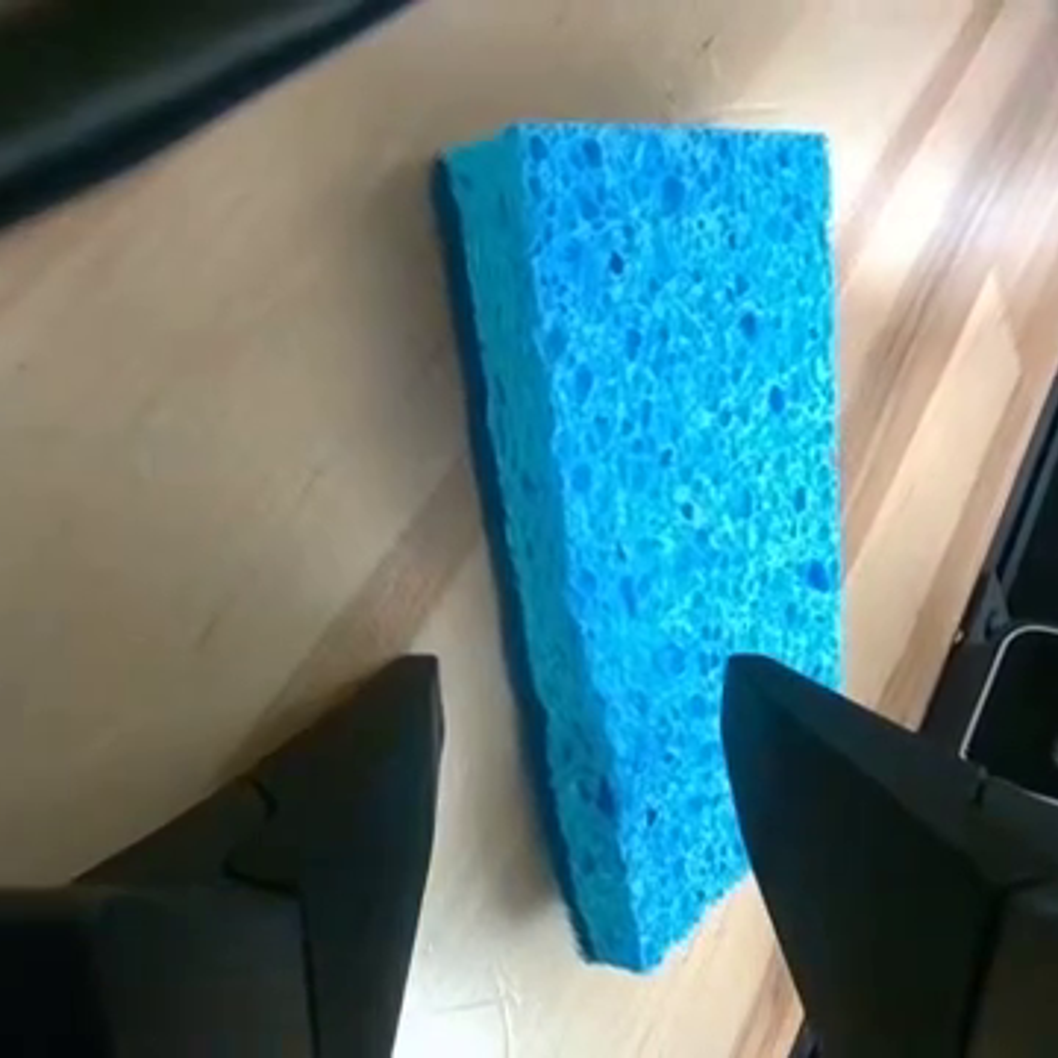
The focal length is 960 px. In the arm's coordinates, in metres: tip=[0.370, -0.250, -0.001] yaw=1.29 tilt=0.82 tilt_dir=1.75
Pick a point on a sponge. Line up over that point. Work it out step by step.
Sponge: at (656, 483)
Going straight down, the gripper lands at: (568, 701)
Offset right in the image ≈ 0.010 m
Offset up in the image ≈ 0.026 m
Image right, in the arm's axes = (cos(yaw), sin(yaw)) = (cos(1.29), sin(1.29)) = (0.277, 0.961)
Image up, in the arm's axes = (-sin(yaw), cos(yaw)) = (-0.961, 0.277)
Move = offset right × image right + offset up × image up = 0.010 × (0.277, 0.961) + 0.026 × (-0.961, 0.277) = (-0.022, 0.017) m
New position = tip + move = (0.370, -0.250) + (-0.022, 0.017) = (0.348, -0.233) m
Distance to move = √((-0.022)² + 0.017²) = 0.028 m
Already lined up (within 0.02 m)? 0.028 ≥ 0.02, so no
